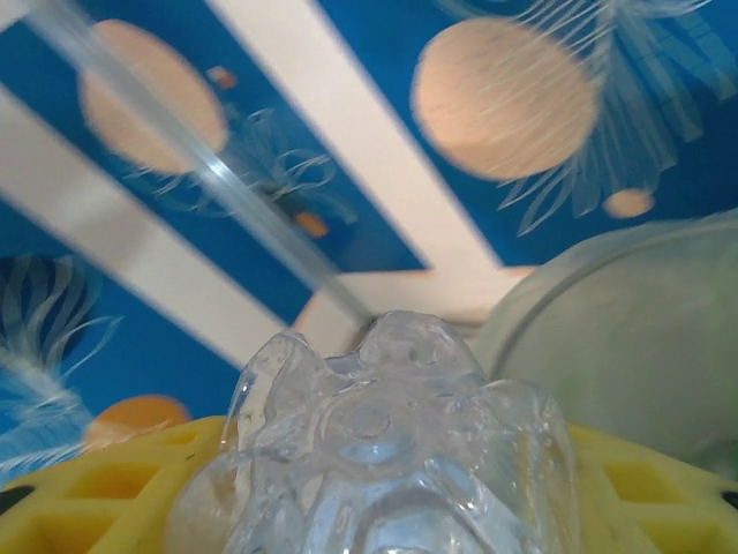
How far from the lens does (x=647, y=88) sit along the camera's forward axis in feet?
1.115

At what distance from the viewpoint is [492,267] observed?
627 mm

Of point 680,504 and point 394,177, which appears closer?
point 680,504

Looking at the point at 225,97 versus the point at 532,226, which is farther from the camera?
the point at 225,97

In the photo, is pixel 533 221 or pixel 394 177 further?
pixel 394 177

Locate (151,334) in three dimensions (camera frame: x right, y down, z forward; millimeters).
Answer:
(-340, 90, 713)

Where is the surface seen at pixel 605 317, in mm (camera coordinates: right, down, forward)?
(177, 30, 334)

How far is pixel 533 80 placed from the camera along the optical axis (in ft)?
1.247

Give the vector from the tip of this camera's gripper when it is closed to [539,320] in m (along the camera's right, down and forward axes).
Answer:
(0.123, -0.002, 0.232)

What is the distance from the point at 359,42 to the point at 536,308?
0.304 m

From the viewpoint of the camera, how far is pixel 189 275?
2.466 ft

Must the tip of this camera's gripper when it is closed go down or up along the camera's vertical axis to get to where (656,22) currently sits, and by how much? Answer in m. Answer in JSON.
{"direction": "up", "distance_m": 0.206}

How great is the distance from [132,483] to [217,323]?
2.448 feet

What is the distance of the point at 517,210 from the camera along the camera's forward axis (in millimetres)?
517

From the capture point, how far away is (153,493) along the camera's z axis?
2.47 inches

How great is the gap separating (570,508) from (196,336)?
766 mm

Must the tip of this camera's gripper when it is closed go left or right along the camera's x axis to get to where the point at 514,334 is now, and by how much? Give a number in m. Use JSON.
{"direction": "right", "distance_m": 0.104}

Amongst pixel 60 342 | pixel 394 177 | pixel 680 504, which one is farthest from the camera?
pixel 60 342

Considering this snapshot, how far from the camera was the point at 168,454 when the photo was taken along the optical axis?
7.3 centimetres

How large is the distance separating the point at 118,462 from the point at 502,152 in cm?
45.4

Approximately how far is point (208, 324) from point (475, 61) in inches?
23.30

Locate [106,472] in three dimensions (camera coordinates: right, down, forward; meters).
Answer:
(-0.041, 0.031, 0.071)

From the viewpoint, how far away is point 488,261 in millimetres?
624

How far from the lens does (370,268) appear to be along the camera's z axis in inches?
32.19

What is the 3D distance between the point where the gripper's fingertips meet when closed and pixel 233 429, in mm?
31

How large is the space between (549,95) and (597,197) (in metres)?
0.122

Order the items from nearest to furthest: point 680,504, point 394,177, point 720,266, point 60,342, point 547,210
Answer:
point 680,504 < point 720,266 < point 547,210 < point 394,177 < point 60,342
